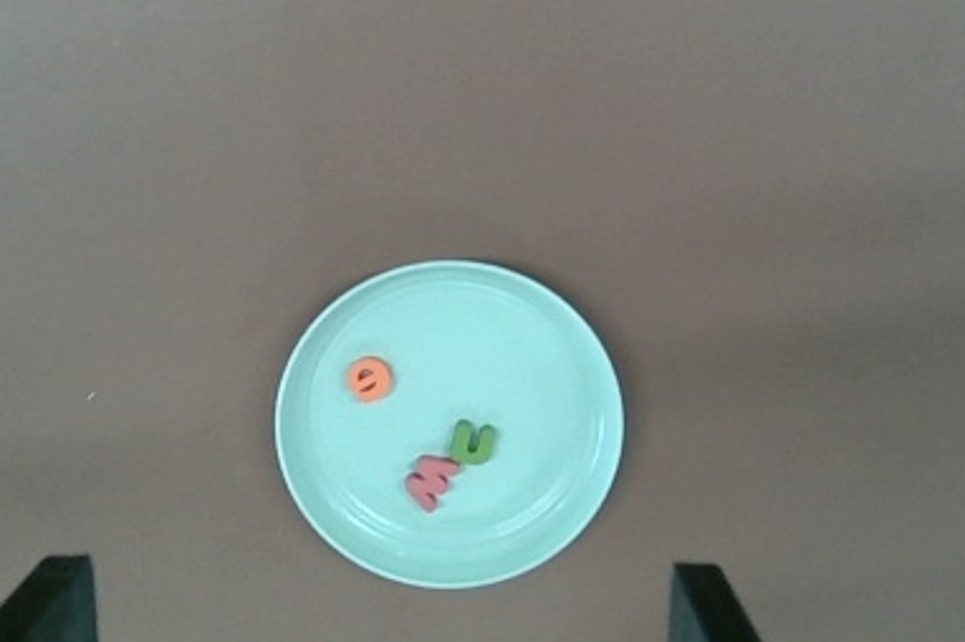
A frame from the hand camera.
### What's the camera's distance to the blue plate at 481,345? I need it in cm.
The estimated depth of the blue plate at 481,345 from the camera is 56.7 cm.

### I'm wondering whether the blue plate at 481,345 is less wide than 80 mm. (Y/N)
N

